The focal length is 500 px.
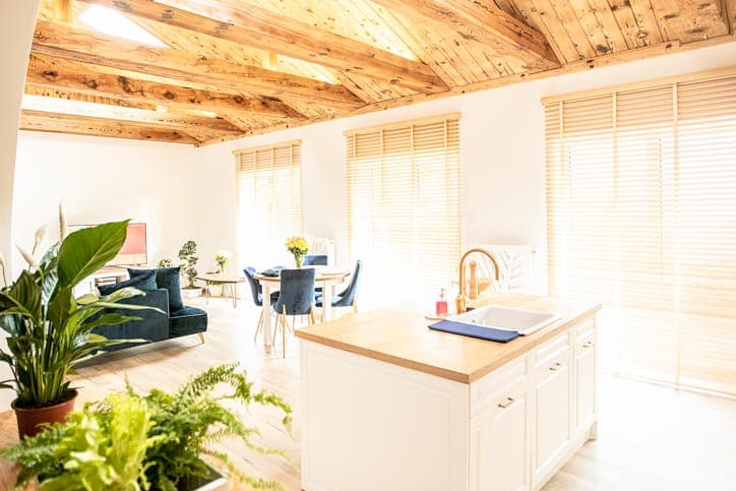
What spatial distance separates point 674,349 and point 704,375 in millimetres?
272

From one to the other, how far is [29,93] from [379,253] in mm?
4861

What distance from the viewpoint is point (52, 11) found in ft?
17.5

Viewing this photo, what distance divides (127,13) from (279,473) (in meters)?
3.01

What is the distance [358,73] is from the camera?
4734 mm

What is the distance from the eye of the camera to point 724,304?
3.72 meters

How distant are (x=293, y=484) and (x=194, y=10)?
305cm

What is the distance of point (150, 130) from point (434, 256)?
18.7ft

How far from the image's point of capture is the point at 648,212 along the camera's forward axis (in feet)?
13.3

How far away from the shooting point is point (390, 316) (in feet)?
8.60

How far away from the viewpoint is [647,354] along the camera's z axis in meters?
4.10

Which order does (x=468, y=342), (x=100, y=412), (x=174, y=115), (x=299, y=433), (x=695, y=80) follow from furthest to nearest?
(x=174, y=115) > (x=695, y=80) > (x=299, y=433) > (x=468, y=342) > (x=100, y=412)

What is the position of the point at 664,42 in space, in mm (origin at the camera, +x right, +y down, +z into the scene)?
(2300, -1577, 3896)

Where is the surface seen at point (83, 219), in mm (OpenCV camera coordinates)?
(-4508, -416, 7873)

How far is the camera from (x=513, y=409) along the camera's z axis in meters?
2.06

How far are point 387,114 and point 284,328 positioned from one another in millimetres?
2827

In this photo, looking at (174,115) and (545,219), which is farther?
(174,115)

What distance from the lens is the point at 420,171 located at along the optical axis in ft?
18.5

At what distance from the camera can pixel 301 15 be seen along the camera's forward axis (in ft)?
16.1

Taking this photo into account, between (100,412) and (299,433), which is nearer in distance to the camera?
(100,412)

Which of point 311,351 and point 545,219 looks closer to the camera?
point 311,351

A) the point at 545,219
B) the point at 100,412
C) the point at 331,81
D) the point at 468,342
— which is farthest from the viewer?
the point at 331,81

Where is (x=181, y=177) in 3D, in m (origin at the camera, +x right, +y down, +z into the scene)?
(-3.36, -1.22, 8.95)
